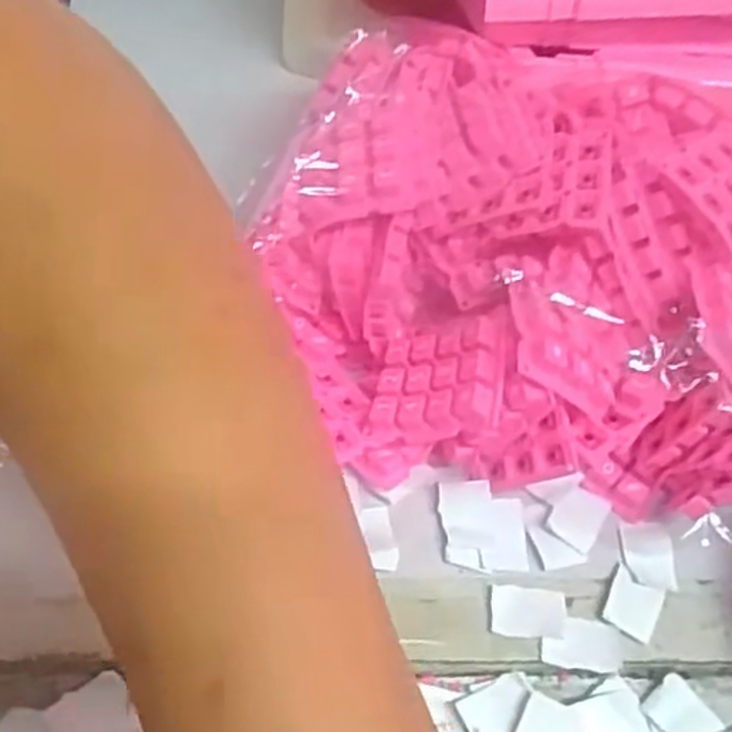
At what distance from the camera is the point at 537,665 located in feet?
1.078

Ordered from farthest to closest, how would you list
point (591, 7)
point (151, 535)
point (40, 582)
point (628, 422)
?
point (591, 7) → point (628, 422) → point (40, 582) → point (151, 535)

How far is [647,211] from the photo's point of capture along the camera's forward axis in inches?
13.93

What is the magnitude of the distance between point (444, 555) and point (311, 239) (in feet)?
0.445

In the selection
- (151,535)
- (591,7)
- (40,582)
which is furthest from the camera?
(591,7)

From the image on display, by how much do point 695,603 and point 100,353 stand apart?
269 mm

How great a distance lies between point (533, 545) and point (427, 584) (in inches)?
1.89

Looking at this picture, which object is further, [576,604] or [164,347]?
[576,604]

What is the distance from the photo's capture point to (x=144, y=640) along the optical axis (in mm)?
164

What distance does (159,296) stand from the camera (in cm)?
18.3

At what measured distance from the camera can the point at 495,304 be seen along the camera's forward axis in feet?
1.161

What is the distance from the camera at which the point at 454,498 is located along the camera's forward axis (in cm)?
35.6

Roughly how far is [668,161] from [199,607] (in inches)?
10.58

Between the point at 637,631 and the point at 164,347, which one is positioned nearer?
the point at 164,347

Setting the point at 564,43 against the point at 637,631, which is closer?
the point at 637,631

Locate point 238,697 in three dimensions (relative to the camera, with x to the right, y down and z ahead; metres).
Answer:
(-0.024, 0.061, 0.157)

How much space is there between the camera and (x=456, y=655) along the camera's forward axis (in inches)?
12.76

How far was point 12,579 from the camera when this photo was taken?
0.315 m

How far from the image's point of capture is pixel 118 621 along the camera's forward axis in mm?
169

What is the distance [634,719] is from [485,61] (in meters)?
0.280

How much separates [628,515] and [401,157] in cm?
17.5

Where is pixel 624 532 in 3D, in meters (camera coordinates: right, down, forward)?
(0.107, 0.069, 0.362)

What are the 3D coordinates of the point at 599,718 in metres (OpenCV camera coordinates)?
(0.086, 0.131, 0.323)
